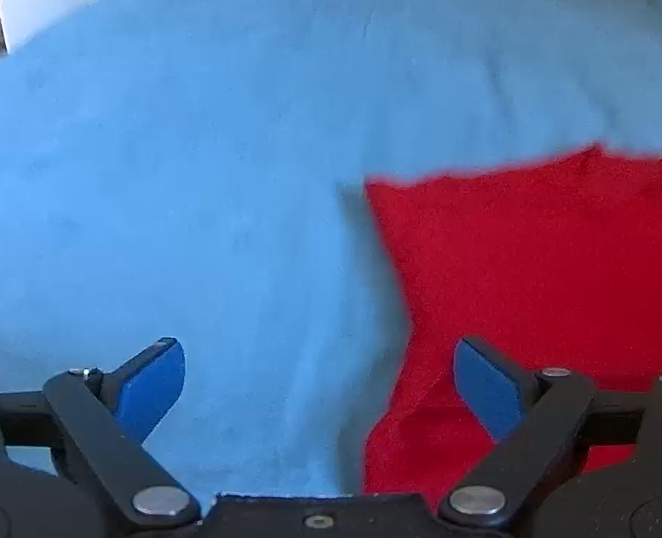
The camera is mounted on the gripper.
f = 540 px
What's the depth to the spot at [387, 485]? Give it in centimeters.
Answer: Approximately 18.9 centimeters
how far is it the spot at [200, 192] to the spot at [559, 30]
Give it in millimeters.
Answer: Approximately 597 millimeters
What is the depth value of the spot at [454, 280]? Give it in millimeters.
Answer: Approximately 272 millimeters
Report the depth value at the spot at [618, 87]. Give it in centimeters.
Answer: Approximately 50.6 centimeters
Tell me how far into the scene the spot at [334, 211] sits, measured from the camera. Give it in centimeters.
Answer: Approximately 31.9 centimeters
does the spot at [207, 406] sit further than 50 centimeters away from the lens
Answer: No
